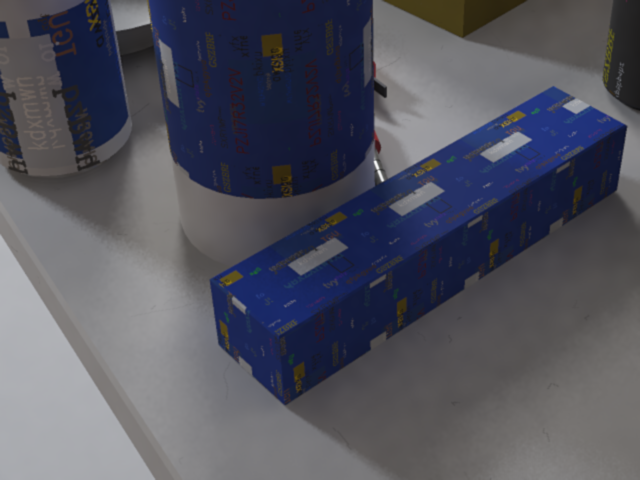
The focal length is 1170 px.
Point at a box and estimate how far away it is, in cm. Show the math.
Pixel: (413, 241)
Edge pixels: (386, 180), (459, 292)
Size in the image = √((459 − 386)² + (292 − 180)²) = 134 px
Real size ≈ 5.5 cm
Depth = focal length × real size / size in the image = 1170 × 5.5 / 134 = 48.0 cm
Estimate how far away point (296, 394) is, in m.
0.439
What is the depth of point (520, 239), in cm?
49.2
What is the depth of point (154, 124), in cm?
58.1
